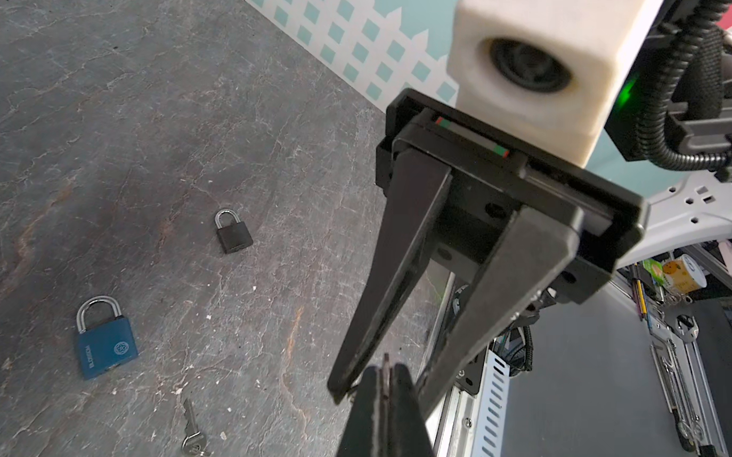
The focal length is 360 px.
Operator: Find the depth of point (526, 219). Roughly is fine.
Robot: 11 centimetres.
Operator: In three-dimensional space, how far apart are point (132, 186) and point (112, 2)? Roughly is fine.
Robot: 31 centimetres.
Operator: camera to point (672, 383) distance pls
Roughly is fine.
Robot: 66 centimetres.
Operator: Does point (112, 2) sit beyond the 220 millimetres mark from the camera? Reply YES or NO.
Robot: YES.
